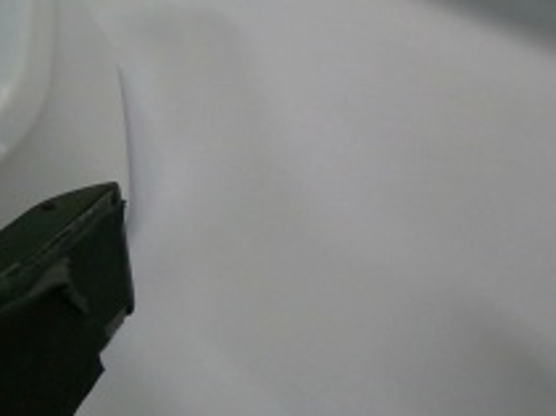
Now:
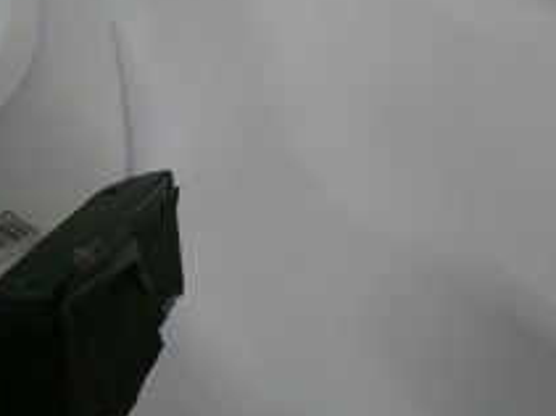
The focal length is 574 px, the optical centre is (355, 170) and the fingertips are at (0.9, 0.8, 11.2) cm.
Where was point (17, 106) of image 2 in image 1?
[30, 148]
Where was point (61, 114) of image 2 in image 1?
[71, 157]
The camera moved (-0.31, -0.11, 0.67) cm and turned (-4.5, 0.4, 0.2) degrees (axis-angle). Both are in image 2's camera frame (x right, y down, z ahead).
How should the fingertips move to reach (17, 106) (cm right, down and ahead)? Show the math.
In image 1: (30, 148)
Lens distortion: small
With the camera's turn undone = (30, 148) rotated by (4.5, -0.4, -0.2) degrees = (23, 104)
Disparity in x = 23 - 17 = 6 px, too small to triangulate
Depth ~ 11.9 cm
Right of the camera = (x - centre x) * depth / focal length = (17 - 355) * 11.9 / 574 = -7.0 cm
Down from the camera = (y - centre y) * depth / focal length = (106 - 170) * 11.9 / 574 = -1.3 cm
Offset = (right, down, depth) - fingertips = (-7.0, -1.3, 11.9) - (0.9, 0.8, 11.2) = (-7.9, -2.1, 0.7) cm
If I closed now, would that point be between the fingertips? no
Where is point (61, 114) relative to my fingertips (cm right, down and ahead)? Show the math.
In image 1: (71, 157)
Lens distortion: small
With the camera's turn undone = (71, 157) rotated by (4.5, -0.4, -0.2) degrees = (64, 113)
Disparity in x = 64 - 61 = 3 px, too small to triangulate
Depth ~ 13.5 cm
Right of the camera = (x - centre x) * depth / focal length = (61 - 355) * 13.5 / 574 = -6.9 cm
Down from the camera = (y - centre y) * depth / focal length = (114 - 170) * 13.5 / 574 = -1.3 cm
Offset = (right, down, depth) - fingertips = (-6.9, -1.3, 13.5) - (0.9, 0.8, 11.2) = (-7.8, -2.1, 2.3) cm
If I closed now, would that point be between the fingertips? no
